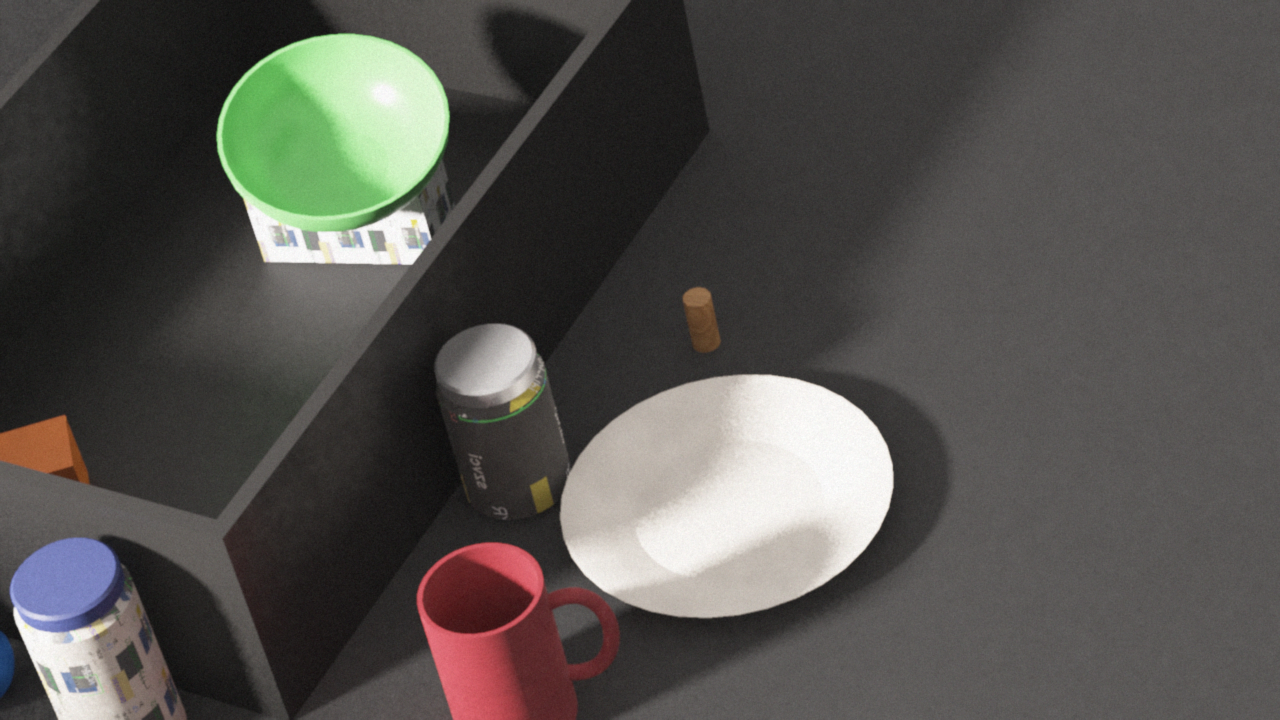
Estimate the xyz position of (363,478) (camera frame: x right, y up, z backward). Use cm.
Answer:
(-17.6, -7.5, -213.2)

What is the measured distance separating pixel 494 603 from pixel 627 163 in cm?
42.1

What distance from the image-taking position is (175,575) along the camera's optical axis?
205.6 cm

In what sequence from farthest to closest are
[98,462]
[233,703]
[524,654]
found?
[98,462] → [233,703] → [524,654]

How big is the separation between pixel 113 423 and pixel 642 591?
1.453 ft

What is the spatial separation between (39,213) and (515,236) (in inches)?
15.43

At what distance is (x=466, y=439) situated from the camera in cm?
216.2

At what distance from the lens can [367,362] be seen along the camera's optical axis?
2.107 meters

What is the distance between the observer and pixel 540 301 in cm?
229.4

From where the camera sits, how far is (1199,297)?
2255 millimetres

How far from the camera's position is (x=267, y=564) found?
205.2 cm

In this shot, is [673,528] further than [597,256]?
No

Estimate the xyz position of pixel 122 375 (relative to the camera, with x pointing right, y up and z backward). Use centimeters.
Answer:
(-36.8, -1.1, -238.1)

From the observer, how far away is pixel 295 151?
2.380 meters

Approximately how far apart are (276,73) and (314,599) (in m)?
0.445

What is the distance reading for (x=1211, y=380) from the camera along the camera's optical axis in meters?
2.196

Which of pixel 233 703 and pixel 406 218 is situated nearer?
pixel 233 703

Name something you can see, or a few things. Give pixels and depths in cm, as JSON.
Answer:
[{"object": "jar", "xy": [501, 421], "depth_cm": 214.5}, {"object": "plate", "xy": [726, 496], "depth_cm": 218.9}]
